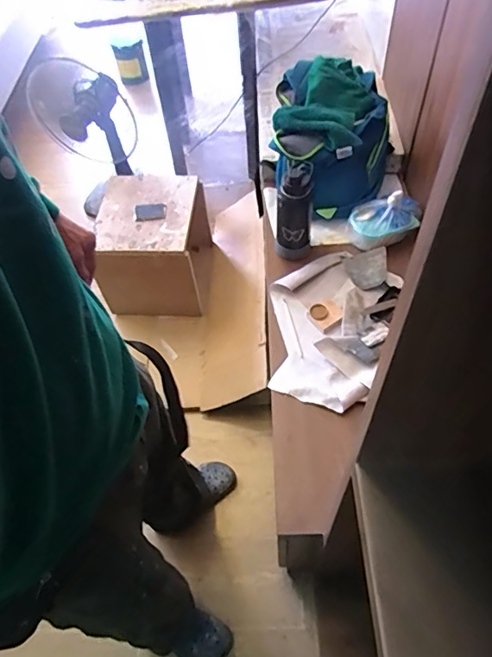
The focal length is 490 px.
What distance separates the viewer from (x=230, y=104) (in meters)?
2.129

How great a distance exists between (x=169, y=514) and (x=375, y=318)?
669 mm

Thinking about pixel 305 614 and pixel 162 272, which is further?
pixel 162 272

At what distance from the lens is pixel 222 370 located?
145.4 cm

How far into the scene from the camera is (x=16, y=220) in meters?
0.309

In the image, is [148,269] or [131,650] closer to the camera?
[131,650]

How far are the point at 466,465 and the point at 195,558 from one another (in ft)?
3.056

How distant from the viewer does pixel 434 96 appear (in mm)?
1186

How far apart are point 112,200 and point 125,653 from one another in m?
1.202

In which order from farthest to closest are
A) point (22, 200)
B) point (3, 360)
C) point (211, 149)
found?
1. point (211, 149)
2. point (22, 200)
3. point (3, 360)

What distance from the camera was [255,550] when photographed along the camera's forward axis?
1.243m

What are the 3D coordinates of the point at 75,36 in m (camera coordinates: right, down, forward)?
(-0.753, -1.286, 2.171)

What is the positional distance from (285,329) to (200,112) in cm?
145.7

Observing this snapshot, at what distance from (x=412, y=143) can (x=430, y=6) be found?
320 millimetres

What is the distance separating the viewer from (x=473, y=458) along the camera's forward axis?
1.625 ft

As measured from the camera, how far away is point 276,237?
1298mm

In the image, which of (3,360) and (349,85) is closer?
(3,360)

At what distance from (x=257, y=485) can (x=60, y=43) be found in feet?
6.682

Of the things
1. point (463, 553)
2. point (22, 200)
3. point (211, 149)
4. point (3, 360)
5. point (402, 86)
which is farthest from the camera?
point (211, 149)

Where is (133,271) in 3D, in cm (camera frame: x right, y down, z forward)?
(-34.0, -17.3, 148.2)

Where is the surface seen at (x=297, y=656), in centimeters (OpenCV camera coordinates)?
(11.6, 74.0, 111.1)

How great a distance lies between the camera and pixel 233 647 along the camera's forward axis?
43.00 inches

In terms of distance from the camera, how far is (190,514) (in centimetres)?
113.9
